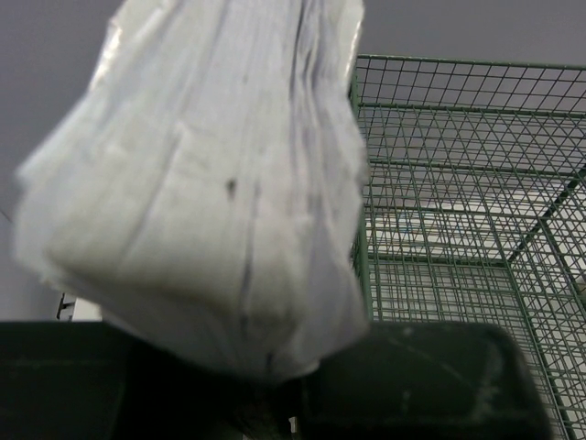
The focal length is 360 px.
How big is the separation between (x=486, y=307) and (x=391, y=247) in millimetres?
126

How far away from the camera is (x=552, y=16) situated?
339 millimetres

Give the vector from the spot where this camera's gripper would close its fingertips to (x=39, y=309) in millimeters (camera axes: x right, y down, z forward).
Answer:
(-278, 82, 259)

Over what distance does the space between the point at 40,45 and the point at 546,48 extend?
0.467 metres

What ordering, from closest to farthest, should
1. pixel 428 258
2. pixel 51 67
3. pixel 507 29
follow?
pixel 51 67, pixel 507 29, pixel 428 258

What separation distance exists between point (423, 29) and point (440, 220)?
241 mm

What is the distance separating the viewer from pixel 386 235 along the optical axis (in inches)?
18.85

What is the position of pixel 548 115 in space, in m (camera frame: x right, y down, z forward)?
(0.221, -0.091, 0.300)

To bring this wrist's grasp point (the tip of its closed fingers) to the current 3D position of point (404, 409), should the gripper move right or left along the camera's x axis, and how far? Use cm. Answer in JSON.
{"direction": "right", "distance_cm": 1.7}

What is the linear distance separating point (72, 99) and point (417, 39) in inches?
12.50

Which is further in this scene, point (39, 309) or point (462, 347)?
point (39, 309)

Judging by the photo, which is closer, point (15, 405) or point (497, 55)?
point (15, 405)

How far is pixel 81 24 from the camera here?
0.273m

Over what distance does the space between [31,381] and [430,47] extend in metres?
0.391

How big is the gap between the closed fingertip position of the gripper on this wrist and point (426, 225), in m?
0.381

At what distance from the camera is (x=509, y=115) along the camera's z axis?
12.03 inches

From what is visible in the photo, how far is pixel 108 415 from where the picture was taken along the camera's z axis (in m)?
0.044

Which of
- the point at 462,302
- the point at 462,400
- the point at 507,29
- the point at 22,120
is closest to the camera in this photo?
the point at 462,400

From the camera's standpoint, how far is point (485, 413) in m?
0.029

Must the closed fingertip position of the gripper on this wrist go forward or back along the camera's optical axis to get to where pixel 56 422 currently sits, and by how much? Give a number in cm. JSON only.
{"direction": "back", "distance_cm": 11.5}

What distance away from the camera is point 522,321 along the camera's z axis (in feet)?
1.278

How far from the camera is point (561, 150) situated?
0.326m

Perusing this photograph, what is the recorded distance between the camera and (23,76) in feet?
0.954

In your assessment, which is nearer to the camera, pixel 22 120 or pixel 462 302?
pixel 22 120

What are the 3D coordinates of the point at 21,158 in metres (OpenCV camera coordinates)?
(-0.256, -0.063, 0.344)

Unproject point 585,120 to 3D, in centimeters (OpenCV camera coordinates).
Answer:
(24.9, -8.6, 29.6)

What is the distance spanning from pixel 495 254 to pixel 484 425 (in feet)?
1.586
